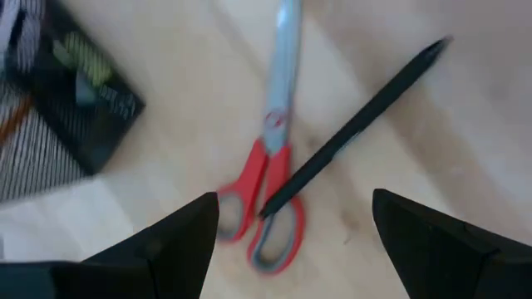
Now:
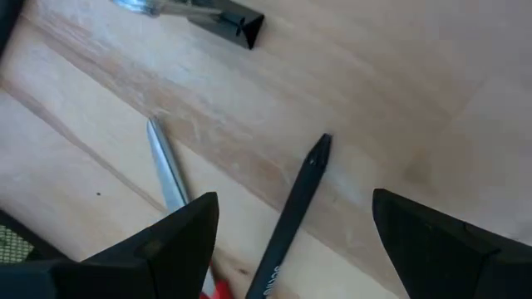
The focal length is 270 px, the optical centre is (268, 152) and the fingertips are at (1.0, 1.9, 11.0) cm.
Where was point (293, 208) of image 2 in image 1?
[380, 100]
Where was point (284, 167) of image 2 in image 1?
[392, 60]
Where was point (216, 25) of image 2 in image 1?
out of view
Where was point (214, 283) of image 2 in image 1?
[282, 144]
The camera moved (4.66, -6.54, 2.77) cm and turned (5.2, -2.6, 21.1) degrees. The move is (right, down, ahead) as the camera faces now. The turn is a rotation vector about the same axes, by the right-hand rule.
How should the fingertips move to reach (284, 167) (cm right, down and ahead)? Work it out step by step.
Match in image 1: (392, 60)
Lens distortion: small
Without the rotation = (392, 60) rotated by (-5.2, 2.6, -21.1) degrees = (366, 45)
Parallax in y = 45 - 167 = -122 px
Pixels from centre = 45 - 152 = -107 px
Depth = (focal length × move down - pixels from centre × move ahead) / parallax = (270 × (-6.54) - (-107) × 2.77) / (-122) = (-1765.8 - (-296.39)) / (-122) = -1469.41 / (-122) = 12.0 cm
Right of the camera = (x - centre x) × depth / focal length = (284 - 268) × 12.0 / 270 = 0.7 cm
Down from the camera = (y - centre y) × depth / focal length = (167 - 152) × 12.0 / 270 = 0.7 cm
Offset = (right, down, depth) - fingertips = (0.7, 0.7, 12.0) - (1.0, 1.9, 11.0) = (-0.3, -1.2, 1.0) cm
If I closed now, would that point be between the fingertips? maybe
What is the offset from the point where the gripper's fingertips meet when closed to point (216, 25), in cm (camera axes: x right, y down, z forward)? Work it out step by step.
Match in image 1: out of view, so can't triangulate
Depth by eye ≈ 10.3 cm
Right of the camera = (x - centre x) × depth / focal length = (216 - 268) × 10.3 / 270 = -2.0 cm
Down from the camera = (y - centre y) × depth / focal length = (25 - 152) × 10.3 / 270 = -4.8 cm
Offset = (right, down, depth) - fingertips = (-2.0, -4.8, 10.3) - (1.0, 1.9, 11.0) = (-3.0, -6.7, -0.7) cm
If I closed now, would that point be between the fingertips? no
